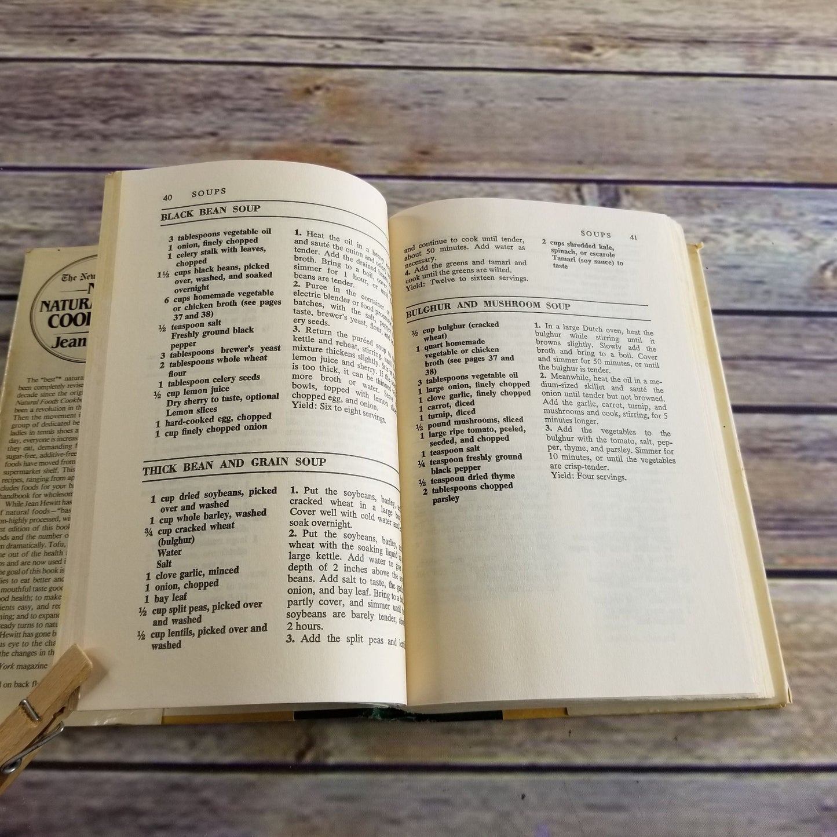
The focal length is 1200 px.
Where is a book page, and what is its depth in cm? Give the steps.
Position in the image: (241, 446)
Opposite edges: (237, 701), (249, 161)
Apparent size = √((249 - 237)² + (701 - 161)²) = 540 px
Real size ≈ 20.0 cm
Distance = focal length · real size / apparent size = 1200 · 20.0 / 540 = 44.4 cm
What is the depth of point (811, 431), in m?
0.53
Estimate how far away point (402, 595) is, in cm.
45.2
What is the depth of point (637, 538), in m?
0.47
